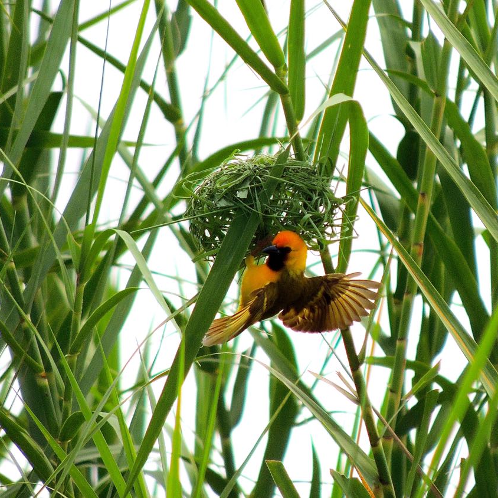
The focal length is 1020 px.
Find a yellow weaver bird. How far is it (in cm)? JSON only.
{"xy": [294, 294], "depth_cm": 75.3}
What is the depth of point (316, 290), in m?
0.758
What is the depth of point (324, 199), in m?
0.728
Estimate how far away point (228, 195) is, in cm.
71.8
